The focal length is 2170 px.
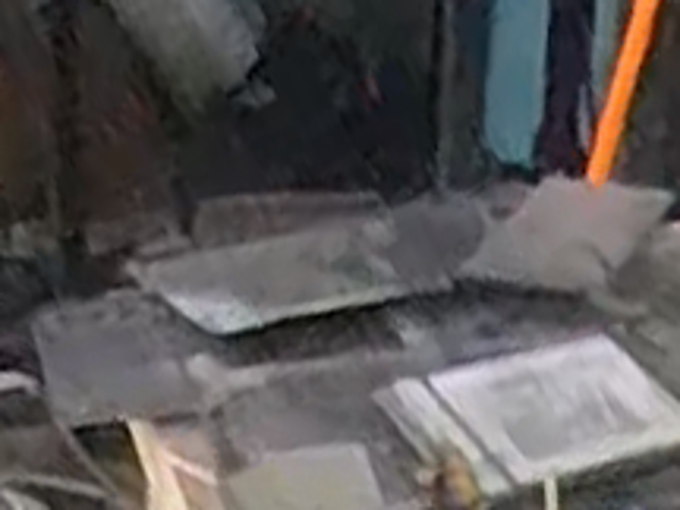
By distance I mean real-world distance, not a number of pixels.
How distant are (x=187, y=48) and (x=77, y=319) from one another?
171.7cm

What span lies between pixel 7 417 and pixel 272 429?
1194mm

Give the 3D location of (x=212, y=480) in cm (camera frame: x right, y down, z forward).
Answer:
(-3.5, 6.2, 61.1)

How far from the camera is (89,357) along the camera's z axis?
0.674 m

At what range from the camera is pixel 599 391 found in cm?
61.1

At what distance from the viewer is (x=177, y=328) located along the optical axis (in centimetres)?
67.1

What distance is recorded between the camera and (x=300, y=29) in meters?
2.131

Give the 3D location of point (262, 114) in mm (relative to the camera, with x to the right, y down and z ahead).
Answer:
(-79, -145, 2268)

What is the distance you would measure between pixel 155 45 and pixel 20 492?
857 millimetres

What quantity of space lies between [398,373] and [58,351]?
114 mm

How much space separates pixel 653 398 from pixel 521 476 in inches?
2.08

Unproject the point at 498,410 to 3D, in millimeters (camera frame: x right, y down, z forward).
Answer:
(44, 44, 607)

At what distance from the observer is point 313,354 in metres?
0.648

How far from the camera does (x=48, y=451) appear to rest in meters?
1.815

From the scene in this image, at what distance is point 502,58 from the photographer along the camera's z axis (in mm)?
1858

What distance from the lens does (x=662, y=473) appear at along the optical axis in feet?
1.936

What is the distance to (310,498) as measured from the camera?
0.592 metres

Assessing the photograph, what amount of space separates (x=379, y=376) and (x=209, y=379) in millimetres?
52
